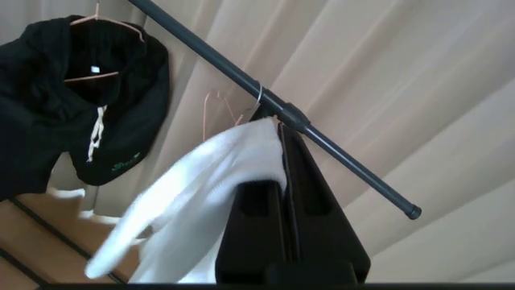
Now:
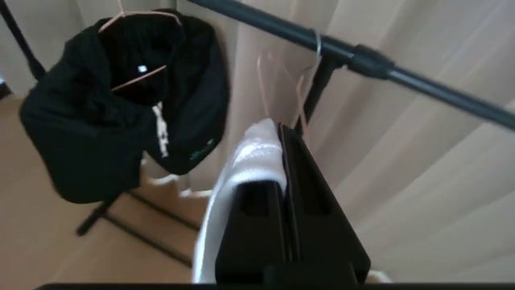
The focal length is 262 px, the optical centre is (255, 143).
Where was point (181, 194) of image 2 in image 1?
[82, 214]
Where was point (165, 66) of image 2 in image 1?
[117, 73]
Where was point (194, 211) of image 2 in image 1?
[90, 237]
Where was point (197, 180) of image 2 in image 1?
[104, 203]
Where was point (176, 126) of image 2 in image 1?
[112, 132]
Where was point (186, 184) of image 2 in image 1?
[92, 204]
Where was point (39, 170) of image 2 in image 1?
out of view
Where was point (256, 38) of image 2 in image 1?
[209, 76]
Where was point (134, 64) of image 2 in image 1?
[89, 63]
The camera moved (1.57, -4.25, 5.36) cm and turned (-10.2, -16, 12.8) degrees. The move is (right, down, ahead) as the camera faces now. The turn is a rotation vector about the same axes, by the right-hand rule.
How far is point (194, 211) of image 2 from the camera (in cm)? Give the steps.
Match in image 1: (90, 237)
Lens distortion: small
Corrected for the turn = (90, 237) rotated by (10.2, 16, -12.8) degrees = (199, 201)
Parallax in y = 201 - 211 = -10 px
Pixels from centre = 201 - 143 = 58 px
Depth = (focal length · move down - pixels from centre · move ahead) / parallax = (262 · (-4.25) - 58 · 5.36) / (-10) = (-1113.5 - 310.88) / (-10) = -1424.38 / (-10) = 142.4 cm
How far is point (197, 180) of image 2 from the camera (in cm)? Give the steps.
Match in image 1: (104, 203)
Lens distortion: small
Corrected for the turn = (104, 203) rotated by (10.2, 16, -12.8) degrees = (202, 172)
Parallax in y = 172 - 180 = -8 px, too small to triangulate
Depth ≈ 137.2 cm
